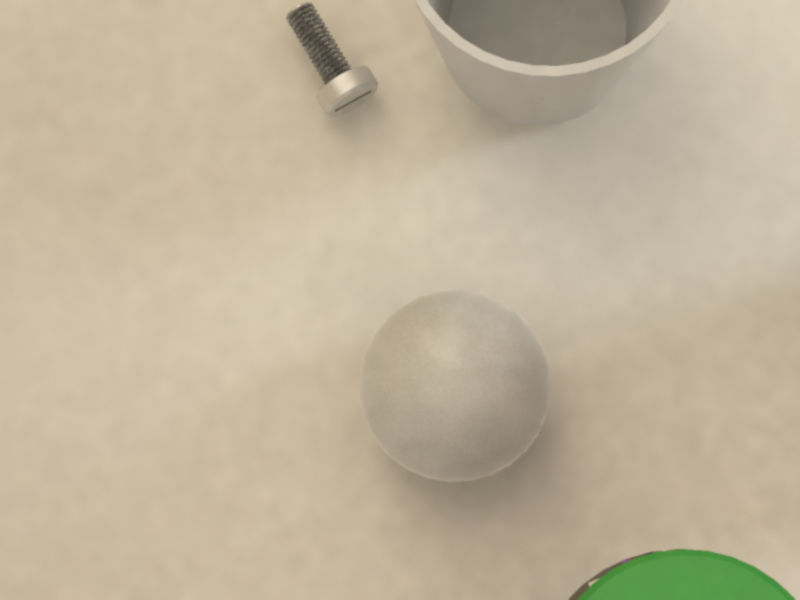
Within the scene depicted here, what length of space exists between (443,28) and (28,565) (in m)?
0.207

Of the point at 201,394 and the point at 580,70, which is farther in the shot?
the point at 201,394

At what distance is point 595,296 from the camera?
1.028m

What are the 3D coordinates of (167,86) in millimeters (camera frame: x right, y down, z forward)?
(-72, -67, 1045)

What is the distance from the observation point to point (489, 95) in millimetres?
1008

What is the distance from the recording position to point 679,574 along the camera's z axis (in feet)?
2.872

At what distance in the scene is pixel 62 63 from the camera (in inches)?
41.23

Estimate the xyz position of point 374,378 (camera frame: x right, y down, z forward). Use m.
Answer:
(-0.007, 0.023, 0.976)

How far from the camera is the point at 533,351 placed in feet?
3.210

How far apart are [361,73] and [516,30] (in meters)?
0.053

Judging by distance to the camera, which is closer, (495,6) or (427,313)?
(427,313)

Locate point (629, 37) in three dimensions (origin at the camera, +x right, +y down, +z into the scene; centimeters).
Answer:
(7.1, -8.1, 103.7)

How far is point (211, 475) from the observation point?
3.328 ft

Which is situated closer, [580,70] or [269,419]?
[580,70]

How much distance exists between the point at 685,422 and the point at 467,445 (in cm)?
8.3

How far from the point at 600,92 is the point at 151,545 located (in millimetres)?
192

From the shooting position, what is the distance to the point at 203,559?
39.69 inches

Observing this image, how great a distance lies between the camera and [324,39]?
1035mm

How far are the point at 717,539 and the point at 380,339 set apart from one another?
4.78 inches

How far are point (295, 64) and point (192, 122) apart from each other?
1.46 inches

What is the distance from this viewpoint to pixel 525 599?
1005 mm
